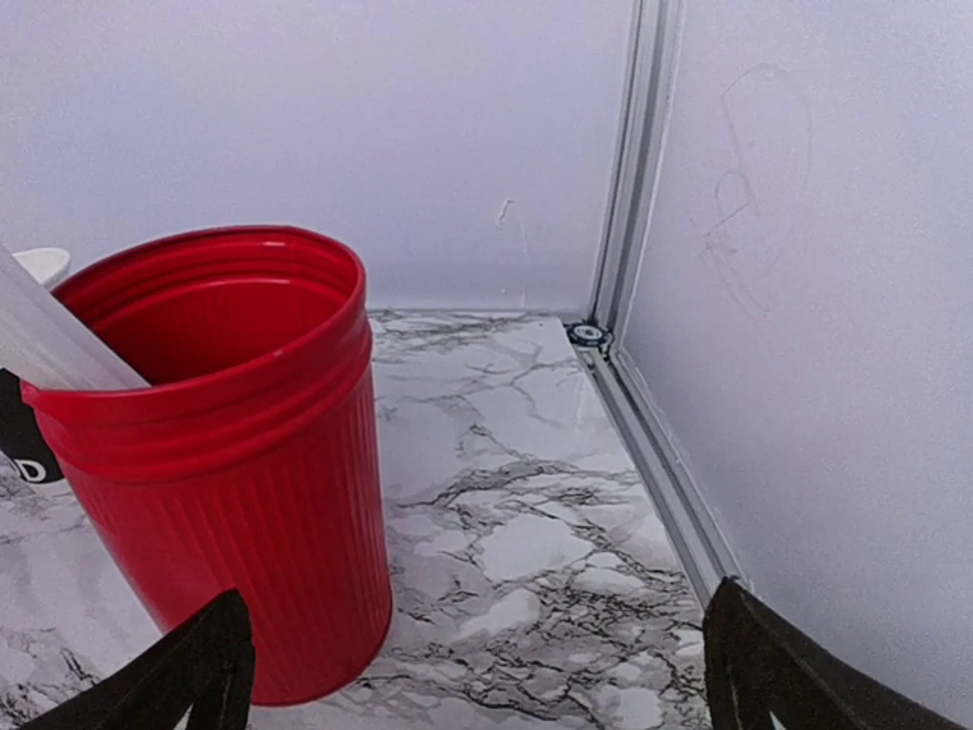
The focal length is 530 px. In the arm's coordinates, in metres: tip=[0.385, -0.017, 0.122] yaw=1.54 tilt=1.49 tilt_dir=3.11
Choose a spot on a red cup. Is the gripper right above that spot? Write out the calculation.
Red cup: at (221, 478)
Spot straight below the gripper: below the image
Error right in the image ≈ -0.059 m
Error up in the image ≈ 0.024 m
Image right, in the arm's axes = (cos(yaw), sin(yaw)) = (cos(1.54), sin(1.54)) = (0.031, 1.000)
Image up, in the arm's axes = (-sin(yaw), cos(yaw)) = (-1.000, 0.031)
Move = error right × image right + error up × image up = -0.059 × (0.031, 1.000) + 0.024 × (-1.000, 0.031) = (-0.026, -0.058) m
Target = tip + move = (0.385, -0.017) + (-0.026, -0.058) = (0.359, -0.075) m
Length of the move = √((-0.026)² + (-0.058)²) = 0.064 m
Lined up (within 0.02 m)? 0.064 ≥ 0.02, so no
